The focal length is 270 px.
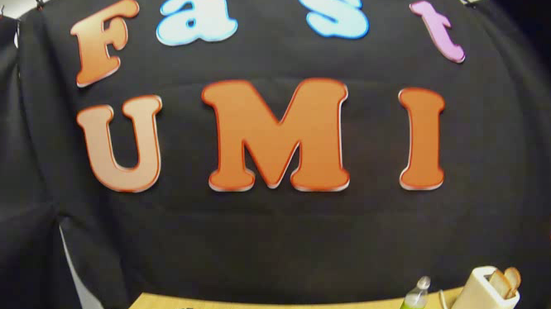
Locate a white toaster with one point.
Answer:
[483,305]

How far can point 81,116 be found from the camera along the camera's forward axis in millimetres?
669

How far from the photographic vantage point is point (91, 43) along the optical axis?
65.0cm

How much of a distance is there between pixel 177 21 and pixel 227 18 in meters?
0.139

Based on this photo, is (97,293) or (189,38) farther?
(97,293)

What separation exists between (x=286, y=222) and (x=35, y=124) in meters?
0.952

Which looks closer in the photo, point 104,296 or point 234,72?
point 234,72

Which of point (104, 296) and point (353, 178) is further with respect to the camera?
point (104, 296)

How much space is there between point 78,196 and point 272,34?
2.899 ft

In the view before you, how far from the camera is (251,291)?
617 mm

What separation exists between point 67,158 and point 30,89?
37.3cm

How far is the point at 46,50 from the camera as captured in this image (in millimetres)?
668

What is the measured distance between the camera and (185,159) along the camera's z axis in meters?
0.624

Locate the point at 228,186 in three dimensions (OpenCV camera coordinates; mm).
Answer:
(-109, 85, 608)

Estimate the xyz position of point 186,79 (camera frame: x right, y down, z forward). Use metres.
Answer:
(-0.209, -0.223, 0.626)

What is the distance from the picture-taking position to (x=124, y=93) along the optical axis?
25.28 inches

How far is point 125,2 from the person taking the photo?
2.116ft

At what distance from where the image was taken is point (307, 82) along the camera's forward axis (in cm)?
61.2
